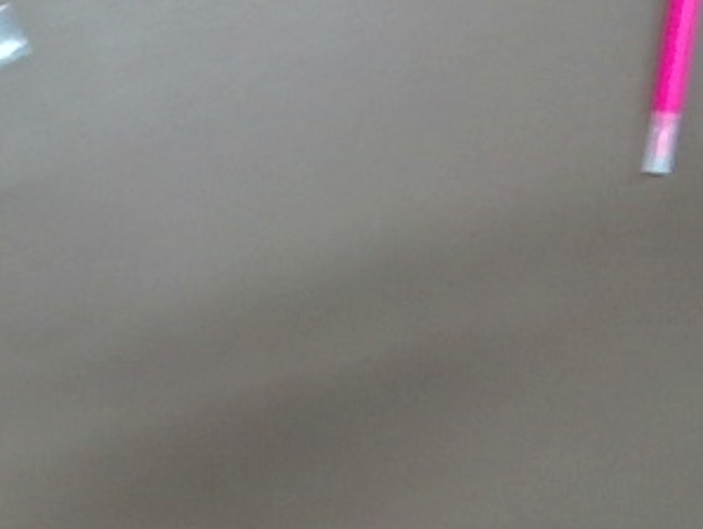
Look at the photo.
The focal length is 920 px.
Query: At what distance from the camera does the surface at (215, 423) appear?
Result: The camera is 535mm from the surface at (215, 423).
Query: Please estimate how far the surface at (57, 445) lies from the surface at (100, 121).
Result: Close to 189mm.
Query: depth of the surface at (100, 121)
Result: Looks like 498mm.
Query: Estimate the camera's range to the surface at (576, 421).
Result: Approximately 565mm.
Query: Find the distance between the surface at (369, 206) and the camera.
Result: 526mm.
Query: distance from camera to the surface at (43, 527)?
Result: Depth: 532mm.
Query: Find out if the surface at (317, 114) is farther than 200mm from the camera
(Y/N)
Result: Y
